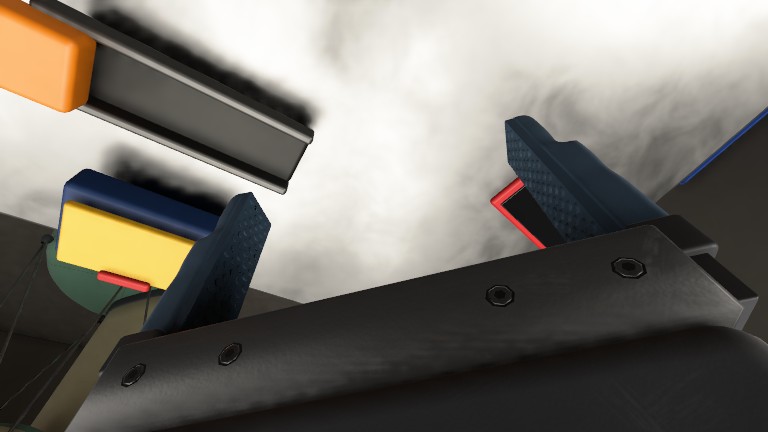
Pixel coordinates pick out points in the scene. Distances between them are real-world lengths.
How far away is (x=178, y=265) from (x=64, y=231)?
8.3 cm

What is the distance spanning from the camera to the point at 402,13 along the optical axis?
0.847 feet

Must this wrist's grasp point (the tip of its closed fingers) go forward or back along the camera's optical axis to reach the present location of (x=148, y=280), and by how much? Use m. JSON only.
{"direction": "forward", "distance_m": 0.156}

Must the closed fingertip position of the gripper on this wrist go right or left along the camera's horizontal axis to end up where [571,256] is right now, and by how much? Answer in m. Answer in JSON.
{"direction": "right", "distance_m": 0.035}

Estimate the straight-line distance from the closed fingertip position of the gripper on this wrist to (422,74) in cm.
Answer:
16.9

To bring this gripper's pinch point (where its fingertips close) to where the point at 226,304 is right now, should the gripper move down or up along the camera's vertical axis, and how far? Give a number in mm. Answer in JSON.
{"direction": "down", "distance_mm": 47}

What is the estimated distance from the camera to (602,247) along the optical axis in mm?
61

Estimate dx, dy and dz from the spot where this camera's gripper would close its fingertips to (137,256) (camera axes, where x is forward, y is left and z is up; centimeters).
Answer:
(14.0, 20.5, -5.1)

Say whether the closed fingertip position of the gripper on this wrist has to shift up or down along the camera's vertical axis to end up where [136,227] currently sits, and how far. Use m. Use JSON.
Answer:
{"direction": "down", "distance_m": 0.026}

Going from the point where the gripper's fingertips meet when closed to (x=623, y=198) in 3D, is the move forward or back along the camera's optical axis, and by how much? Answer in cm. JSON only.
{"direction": "back", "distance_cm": 6.6}

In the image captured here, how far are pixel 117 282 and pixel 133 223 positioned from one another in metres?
0.064

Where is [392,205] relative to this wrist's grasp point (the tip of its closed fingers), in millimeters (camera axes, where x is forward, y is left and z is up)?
(205, -11, -6)

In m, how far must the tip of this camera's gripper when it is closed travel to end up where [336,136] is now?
0.170

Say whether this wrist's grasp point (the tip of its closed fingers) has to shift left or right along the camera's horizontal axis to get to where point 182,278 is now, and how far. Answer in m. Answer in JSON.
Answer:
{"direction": "left", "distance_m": 0.063}

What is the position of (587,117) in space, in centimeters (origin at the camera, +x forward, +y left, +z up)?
(32.2, -18.9, 9.2)

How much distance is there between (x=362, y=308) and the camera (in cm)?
6.5

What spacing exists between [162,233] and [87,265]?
74mm

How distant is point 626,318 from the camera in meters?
0.050

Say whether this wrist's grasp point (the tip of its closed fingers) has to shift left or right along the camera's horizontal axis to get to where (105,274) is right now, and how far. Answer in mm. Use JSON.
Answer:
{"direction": "left", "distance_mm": 234}

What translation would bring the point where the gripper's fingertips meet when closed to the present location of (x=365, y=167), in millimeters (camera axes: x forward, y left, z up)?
(177, 15, 29)
